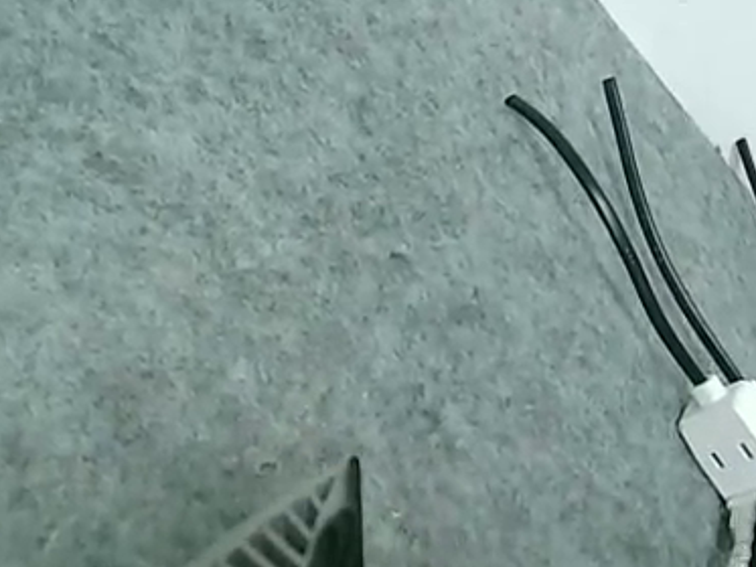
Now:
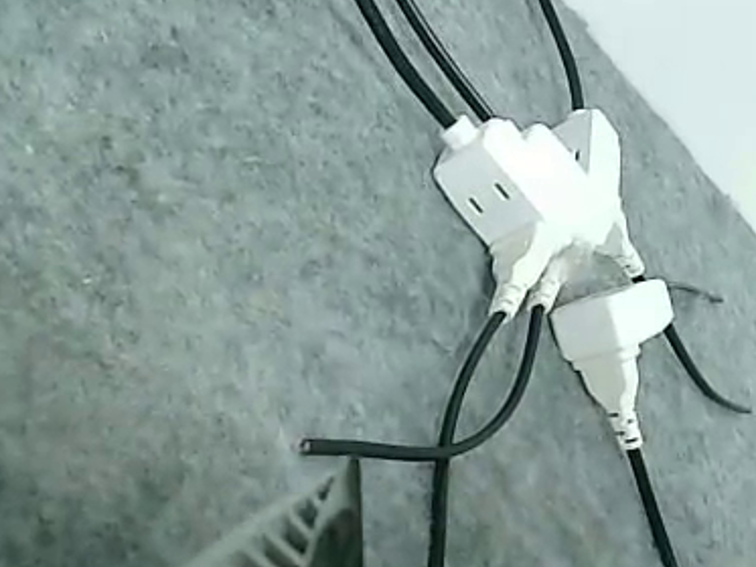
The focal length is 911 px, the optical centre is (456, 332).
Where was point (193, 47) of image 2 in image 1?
[490, 306]
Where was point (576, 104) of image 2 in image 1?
out of view
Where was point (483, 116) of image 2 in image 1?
[730, 376]
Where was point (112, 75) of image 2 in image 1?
[427, 330]
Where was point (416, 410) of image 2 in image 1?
out of view
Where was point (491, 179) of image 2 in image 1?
[737, 438]
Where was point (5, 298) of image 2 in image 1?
hidden
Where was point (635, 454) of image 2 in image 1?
out of view
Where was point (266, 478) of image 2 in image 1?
out of view
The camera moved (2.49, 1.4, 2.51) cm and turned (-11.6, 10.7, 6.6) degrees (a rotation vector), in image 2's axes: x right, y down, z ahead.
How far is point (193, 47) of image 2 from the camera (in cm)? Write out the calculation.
Match in image 1: (490, 306)
Lens distortion: small
Corrected for the turn = (490, 306) rotated by (11.6, -10.7, -6.6) degrees = (303, 122)
Disparity in x = 303 - 193 = 110 px
Pixels from centre = 303 - 456 = -153 px
Depth = (focal length * move right - pixels from centre * move ahead) / disparity = (911 * 2.49 - (-153) * 2.51) / 110 = (2268.39 - (-384.03)) / 110 = 2652.42 / 110 = 24.1 cm
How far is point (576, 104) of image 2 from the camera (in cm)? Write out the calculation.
Match in image 1: out of view, so can't triangulate
Depth by eye ≈ 40.2 cm
